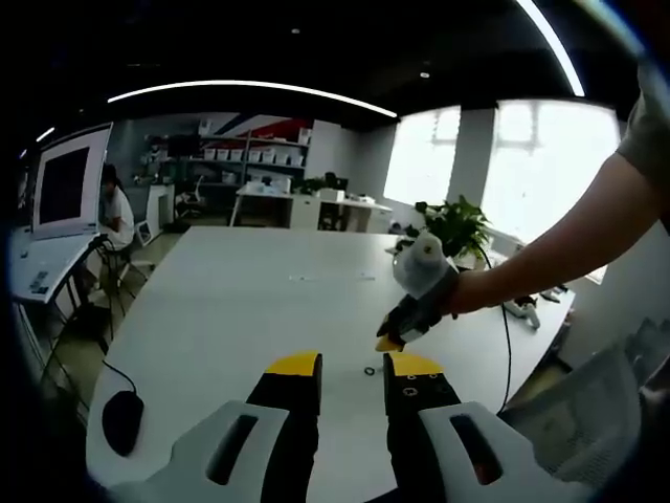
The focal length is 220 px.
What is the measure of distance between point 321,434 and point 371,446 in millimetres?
68

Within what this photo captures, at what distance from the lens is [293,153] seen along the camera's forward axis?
15.936 ft

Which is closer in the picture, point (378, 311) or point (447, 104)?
point (378, 311)

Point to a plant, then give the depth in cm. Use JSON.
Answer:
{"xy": [452, 223], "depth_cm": 93.9}

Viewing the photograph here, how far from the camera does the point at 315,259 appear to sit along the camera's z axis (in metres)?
0.84

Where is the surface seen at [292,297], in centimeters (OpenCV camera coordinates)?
(-14.1, 10.2, 55.2)

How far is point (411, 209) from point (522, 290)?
3798 mm

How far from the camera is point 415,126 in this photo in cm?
366.1

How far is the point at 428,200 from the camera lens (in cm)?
343.3

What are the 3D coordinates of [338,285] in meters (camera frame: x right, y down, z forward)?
(-0.027, 0.085, 0.668)

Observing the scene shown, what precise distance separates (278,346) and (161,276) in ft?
1.45

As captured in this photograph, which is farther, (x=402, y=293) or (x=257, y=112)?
(x=257, y=112)

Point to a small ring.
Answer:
(370,372)

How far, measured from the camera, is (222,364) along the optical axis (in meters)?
0.30

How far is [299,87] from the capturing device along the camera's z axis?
3313 millimetres

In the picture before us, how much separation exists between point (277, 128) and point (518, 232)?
18.042ft

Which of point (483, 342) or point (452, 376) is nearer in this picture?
point (452, 376)

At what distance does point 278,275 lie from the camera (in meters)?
0.66

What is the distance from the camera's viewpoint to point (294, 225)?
9.855 ft
